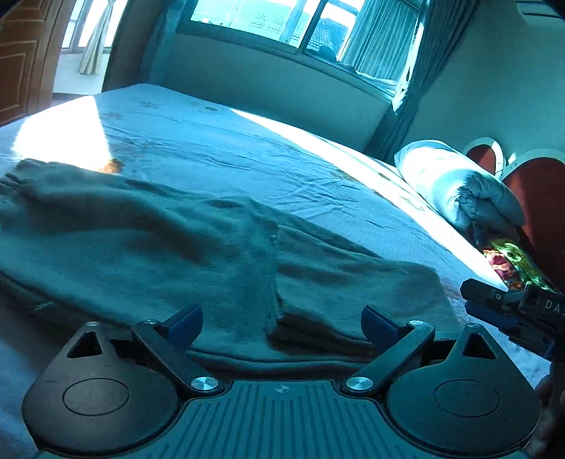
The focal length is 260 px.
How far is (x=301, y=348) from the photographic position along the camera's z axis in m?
0.196

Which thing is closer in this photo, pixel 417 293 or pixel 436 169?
pixel 417 293

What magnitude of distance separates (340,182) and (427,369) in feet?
1.996

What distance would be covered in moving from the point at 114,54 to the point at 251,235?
74.96 inches

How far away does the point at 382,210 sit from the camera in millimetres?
600

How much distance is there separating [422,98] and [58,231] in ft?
6.761

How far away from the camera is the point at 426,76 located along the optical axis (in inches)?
54.25

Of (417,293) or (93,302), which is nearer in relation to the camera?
(93,302)

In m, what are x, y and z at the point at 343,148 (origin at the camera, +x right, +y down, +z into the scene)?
(0.282, -0.452, 1.155)

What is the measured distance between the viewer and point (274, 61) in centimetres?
138.3

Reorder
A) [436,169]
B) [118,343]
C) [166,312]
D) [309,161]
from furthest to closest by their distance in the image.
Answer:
[436,169] > [309,161] > [166,312] > [118,343]

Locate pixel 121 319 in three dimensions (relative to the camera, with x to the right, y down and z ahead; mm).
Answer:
(-106, 49, 146)

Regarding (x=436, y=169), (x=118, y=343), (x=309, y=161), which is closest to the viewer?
(x=118, y=343)

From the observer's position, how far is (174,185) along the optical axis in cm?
35.3

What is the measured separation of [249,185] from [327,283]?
0.782 ft

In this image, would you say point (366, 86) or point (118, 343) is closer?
point (118, 343)

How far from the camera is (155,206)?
239mm

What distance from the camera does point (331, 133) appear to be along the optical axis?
1.693m

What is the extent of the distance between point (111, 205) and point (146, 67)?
1.518 metres

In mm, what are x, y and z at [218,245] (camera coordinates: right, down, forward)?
(-61, 0, 245)

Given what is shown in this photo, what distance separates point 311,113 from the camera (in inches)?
63.00

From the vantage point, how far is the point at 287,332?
19.8cm

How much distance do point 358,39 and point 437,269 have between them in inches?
113.71
